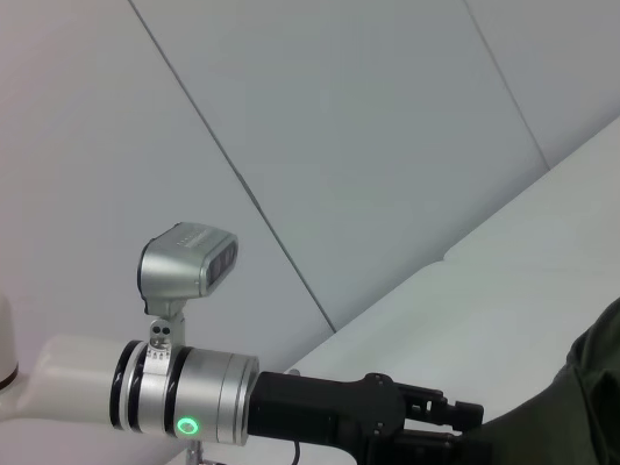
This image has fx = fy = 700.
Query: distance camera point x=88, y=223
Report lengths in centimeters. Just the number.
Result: 78.3
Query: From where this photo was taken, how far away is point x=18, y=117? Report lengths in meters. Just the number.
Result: 0.750
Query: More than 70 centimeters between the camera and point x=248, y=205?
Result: Yes
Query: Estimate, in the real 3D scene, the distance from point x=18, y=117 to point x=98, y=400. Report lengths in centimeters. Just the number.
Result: 41.2
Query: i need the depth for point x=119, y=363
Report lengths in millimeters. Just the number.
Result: 458
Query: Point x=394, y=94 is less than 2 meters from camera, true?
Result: Yes
